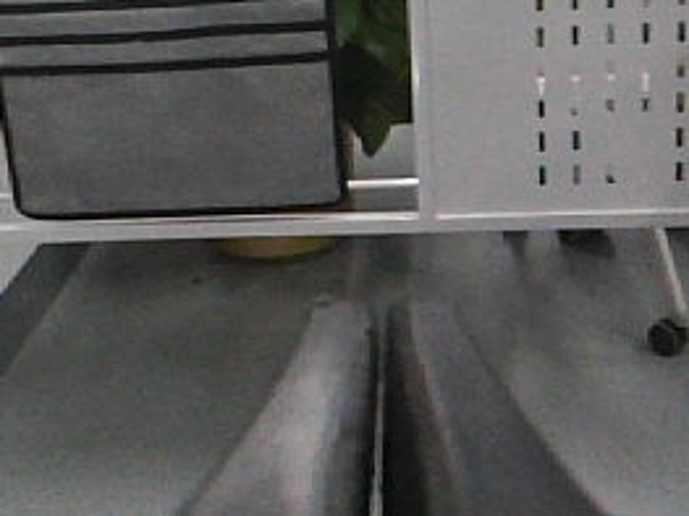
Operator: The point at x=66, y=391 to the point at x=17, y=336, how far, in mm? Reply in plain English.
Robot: Taking depth into account, the point at x=66, y=391 and the point at x=17, y=336 are 166mm apart.
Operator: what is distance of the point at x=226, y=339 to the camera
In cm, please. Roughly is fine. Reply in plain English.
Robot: Looking through the camera, the point at x=226, y=339 is about 217cm away.
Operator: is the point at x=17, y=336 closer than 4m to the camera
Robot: Yes
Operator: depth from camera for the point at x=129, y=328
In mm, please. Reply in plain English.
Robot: The distance between the lens and the point at x=129, y=328 is 2215mm.
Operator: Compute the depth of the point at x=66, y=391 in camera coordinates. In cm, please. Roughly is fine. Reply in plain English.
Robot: Along the camera's viewing axis, the point at x=66, y=391 is 205cm out.
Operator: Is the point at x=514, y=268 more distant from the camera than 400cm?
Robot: No
